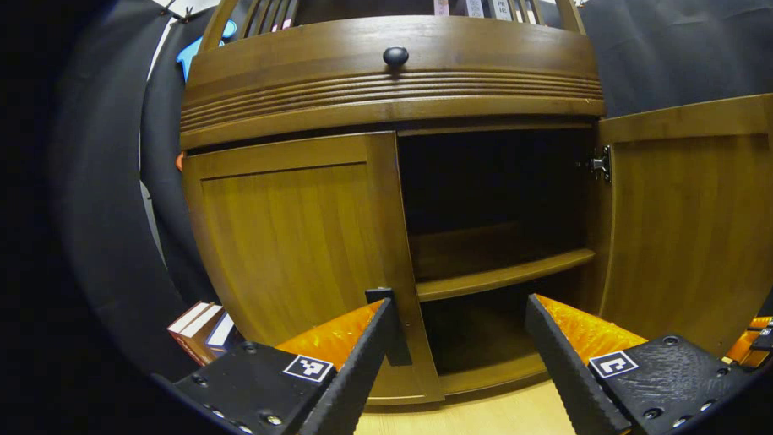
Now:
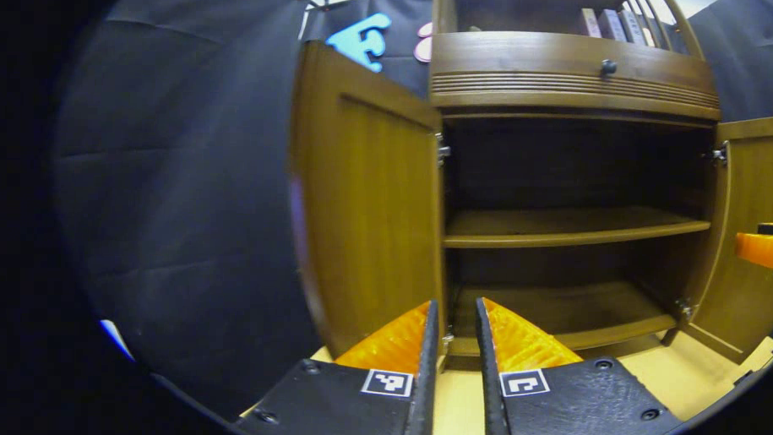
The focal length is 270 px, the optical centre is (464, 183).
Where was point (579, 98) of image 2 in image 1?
[350, 111]
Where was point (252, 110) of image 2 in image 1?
[112, 147]
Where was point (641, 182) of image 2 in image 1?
[505, 192]
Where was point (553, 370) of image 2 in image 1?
on the gripper
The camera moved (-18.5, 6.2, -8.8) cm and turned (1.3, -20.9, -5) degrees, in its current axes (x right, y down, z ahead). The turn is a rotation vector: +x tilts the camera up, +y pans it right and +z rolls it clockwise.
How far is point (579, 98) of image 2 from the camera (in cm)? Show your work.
In image 1: (350, 111)
Lens distortion: too large to triangulate
Depth ~ 35.6 cm
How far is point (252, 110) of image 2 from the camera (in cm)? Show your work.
In image 1: (112, 147)
Lens distortion: too large to triangulate
Depth ~ 57.8 cm
